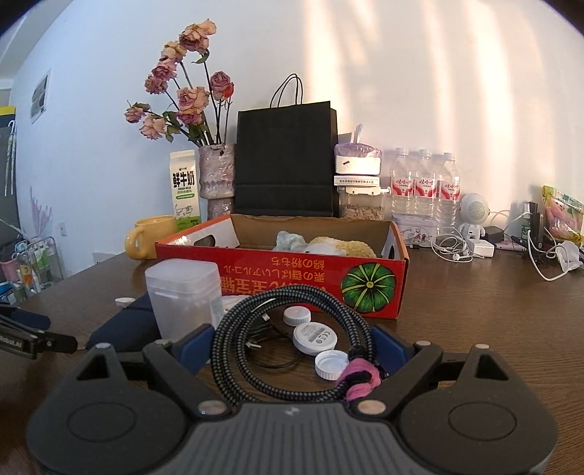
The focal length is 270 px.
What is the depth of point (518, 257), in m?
0.491
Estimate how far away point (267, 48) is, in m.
0.633
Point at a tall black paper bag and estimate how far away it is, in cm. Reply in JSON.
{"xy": [284, 147], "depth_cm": 61.9}
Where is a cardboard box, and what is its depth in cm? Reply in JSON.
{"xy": [234, 254], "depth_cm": 31.8}
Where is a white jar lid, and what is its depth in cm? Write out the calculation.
Position in the image: (296, 314)
Opposite edges: (283, 316), (310, 316)
Size in the image = 310 - 283 = 27 px
Real size ~ 3.0 cm
Distance from the camera = focal length * real size / size in the image = 270 * 3.0 / 27 = 30.0 cm
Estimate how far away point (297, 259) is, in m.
0.298
